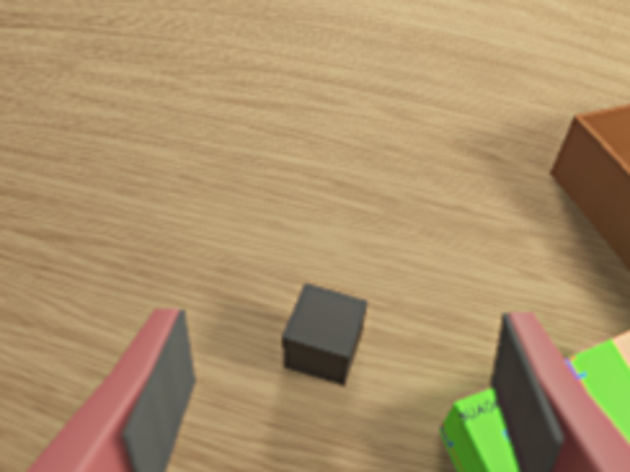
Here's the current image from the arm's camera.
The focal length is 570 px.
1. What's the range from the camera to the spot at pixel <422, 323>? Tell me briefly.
It's 27.4 centimetres away.
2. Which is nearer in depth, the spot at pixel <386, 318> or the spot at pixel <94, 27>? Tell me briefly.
The spot at pixel <386, 318> is the nearer one.
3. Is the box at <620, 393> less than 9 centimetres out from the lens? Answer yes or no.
No.
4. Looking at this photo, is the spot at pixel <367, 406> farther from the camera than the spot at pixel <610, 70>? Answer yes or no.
No.
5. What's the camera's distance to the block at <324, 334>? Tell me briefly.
Somewhere near 23.6 centimetres.
